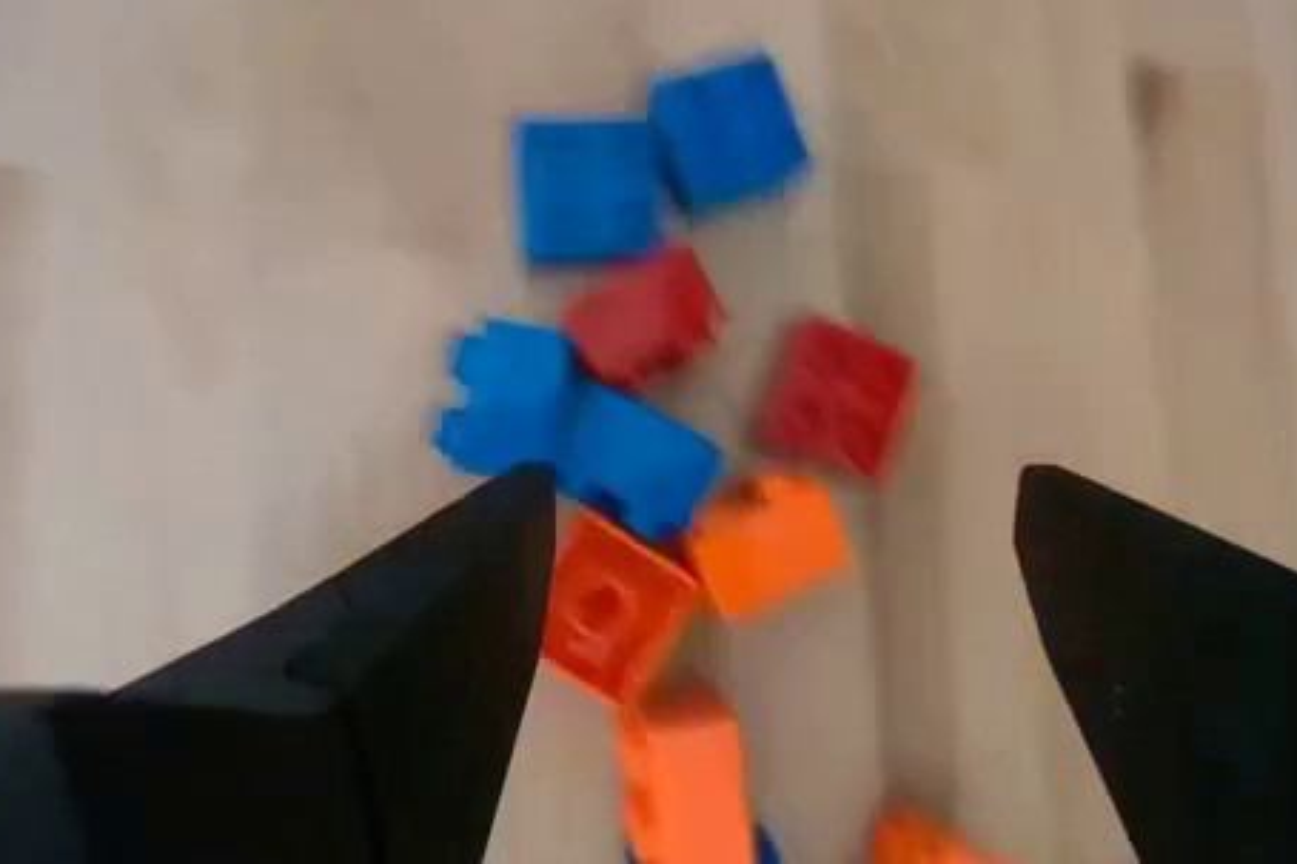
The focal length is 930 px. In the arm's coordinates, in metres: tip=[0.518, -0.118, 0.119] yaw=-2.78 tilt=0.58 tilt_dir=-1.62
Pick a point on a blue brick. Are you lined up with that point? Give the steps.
Blue brick: pixel (639, 466)
Where the gripper would land: (629, 522)
Offset right in the picture: about 0.002 m
Offset up in the picture: about 0.013 m
Picture right, in the arm's axes = (cos(yaw), sin(yaw)) = (cos(-2.78), sin(-2.78)) = (-0.935, -0.354)
Picture up, in the arm's axes = (-sin(yaw), cos(yaw)) = (0.354, -0.935)
Move = offset right * picture right + offset up * picture up = 0.002 * (-0.935, -0.354) + 0.013 * (0.354, -0.935) = (0.003, -0.013) m
New position = tip + move = (0.518, -0.118) + (0.003, -0.013) = (0.521, -0.131) m
Length of the move = sqrt(0.003^2 + (-0.013)^2) = 0.013 m
Lined up (within 0.02 m)? 0.013 < 0.02, so yes
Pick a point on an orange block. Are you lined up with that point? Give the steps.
Orange block: pixel (765, 546)
Where the gripper would land: (629, 522)
Offset right in the picture: about 0.033 m
Offset up in the picture: about -0.005 m
Picture right, in the arm's axes = (cos(yaw), sin(yaw)) = (cos(-2.78), sin(-2.78)) = (-0.935, -0.354)
Picture up, in the arm's axes = (-sin(yaw), cos(yaw)) = (0.354, -0.935)
Move = offset right * picture right + offset up * picture up = 0.033 * (-0.935, -0.354) + (-0.005) * (0.354, -0.935) = (-0.033, -0.007) m
New position = tip + move = (0.518, -0.118) + (-0.033, -0.007) = (0.485, -0.125) m
Length of the move = sqrt((-0.033)^2 + (-0.007)^2) = 0.034 m
Lined up (within 0.02 m)? 0.034 >= 0.02, so no
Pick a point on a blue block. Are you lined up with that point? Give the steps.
Blue block: pixel (722, 109)
Where the gripper would land: (629, 522)
Offset right in the picture: about 0.022 m
Offset up in the picture: about 0.102 m
Picture right, in the arm's axes = (cos(yaw), sin(yaw)) = (cos(-2.78), sin(-2.78)) = (-0.935, -0.354)
Picture up, in the arm's axes = (-sin(yaw), cos(yaw)) = (0.354, -0.935)
Move = offset right * picture right + offset up * picture up = 0.022 * (-0.935, -0.354) + 0.102 * (0.354, -0.935) = (0.016, -0.103) m
New position = tip + move = (0.518, -0.118) + (0.016, -0.103) = (0.534, -0.221) m
Length of the move = sqrt(0.016^2 + (-0.103)^2) = 0.104 m
Lined up (within 0.02 m)? 0.104 >= 0.02, so no
